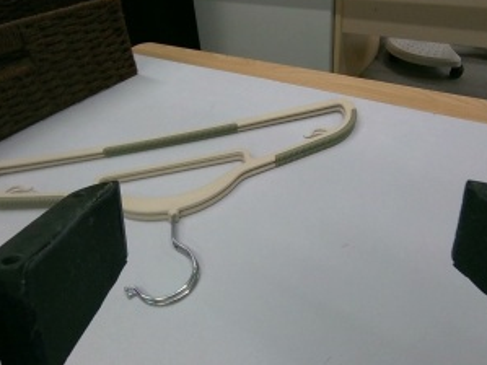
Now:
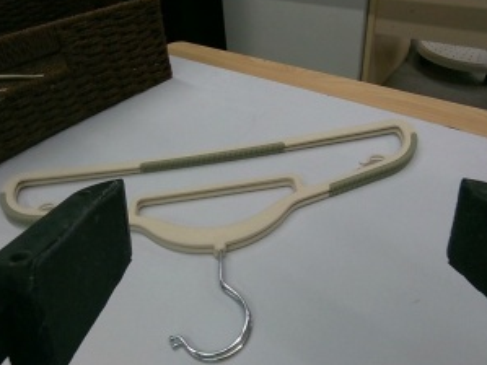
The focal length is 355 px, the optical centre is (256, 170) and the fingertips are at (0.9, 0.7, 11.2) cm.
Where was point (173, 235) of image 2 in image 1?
[132, 206]
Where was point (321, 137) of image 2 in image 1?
[271, 117]
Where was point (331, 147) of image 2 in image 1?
[281, 125]
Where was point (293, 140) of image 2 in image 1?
[245, 121]
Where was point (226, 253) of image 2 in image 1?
[179, 219]
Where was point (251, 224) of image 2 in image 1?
[203, 192]
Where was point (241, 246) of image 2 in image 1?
[194, 212]
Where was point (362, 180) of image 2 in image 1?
[305, 150]
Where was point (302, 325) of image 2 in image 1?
[243, 271]
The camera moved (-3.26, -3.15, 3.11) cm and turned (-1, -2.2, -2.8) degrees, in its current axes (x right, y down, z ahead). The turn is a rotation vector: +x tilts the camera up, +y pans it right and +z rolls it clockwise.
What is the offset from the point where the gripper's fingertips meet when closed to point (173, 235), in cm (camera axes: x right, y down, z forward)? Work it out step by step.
Same point in image 1: (132, 206)
Lens distortion: small
Corrected for the turn = (132, 206) rotated by (1, 2.2, 2.8) degrees = (146, 194)
Shift in y = 194 − 235 = -41 px
Pixels from centre = 194 − 170 = 24 px
Depth = (focal length × move down − pixels from centre × move ahead) / shift = (355 × (-3.15) − 24 × 3.11) / (-41) = (-1118.25 − 74.64) / (-41) = -1192.89 / (-41) = 29.1 cm
Right of the camera = (x − centre x) × depth / focal length = (173 − 256) × 29.1 / 355 = -6.8 cm
Down from the camera = (y − centre y) × depth / focal length = (235 − 170) × 29.1 / 355 = 5.3 cm
Offset = (right, down, depth) − fingertips = (-6.8, 5.3, 29.1) − (0.9, 0.7, 11.2) = (-7.7, 4.6, 17.9) cm
Between the fingers? no
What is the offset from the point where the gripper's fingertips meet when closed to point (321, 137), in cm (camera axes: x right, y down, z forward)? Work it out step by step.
Same point in image 1: (271, 117)
Lens distortion: small
Corrected for the turn = (271, 117) rotated by (1, 2.2, 2.8) degrees = (287, 112)
Shift in x = 287 − 321 = -34 px
Pixels from centre = 287 − 256 = 31 px
Depth = (focal length × move right − pixels from centre × move ahead) / shift = (355 × (-3.26) − 31 × 3.11) / (-34) = (-1157.3 − 96.41) / (-34) = -1253.71 / (-34) = 36.9 cm
Right of the camera = (x − centre x) × depth / focal length = (321 − 256) × 36.9 / 355 = 6.8 cm
Down from the camera = (y − centre y) × depth / focal length = (137 − 170) × 36.9 / 355 = -3.4 cm
Offset = (right, down, depth) − fingertips = (6.8, -3.4, 36.9) − (0.9, 0.7, 11.2) = (5.9, -4.1, 25.7) cm
Between the fingers? no
